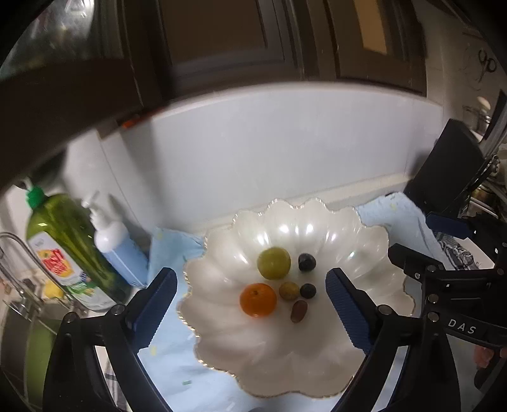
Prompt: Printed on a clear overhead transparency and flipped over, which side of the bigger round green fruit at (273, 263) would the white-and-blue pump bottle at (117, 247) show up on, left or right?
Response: Right.

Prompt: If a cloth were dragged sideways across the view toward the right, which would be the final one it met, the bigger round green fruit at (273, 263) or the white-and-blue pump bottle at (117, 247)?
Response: The bigger round green fruit.

